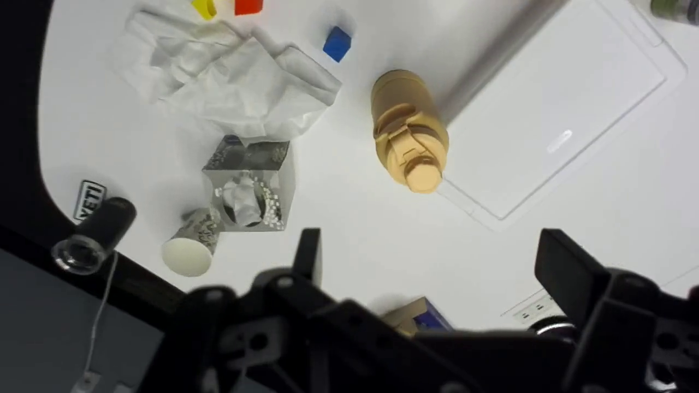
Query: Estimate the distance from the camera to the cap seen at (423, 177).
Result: 0.441 m.
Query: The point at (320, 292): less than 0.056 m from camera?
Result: No.
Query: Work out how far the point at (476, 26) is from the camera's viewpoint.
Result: 0.599 m.
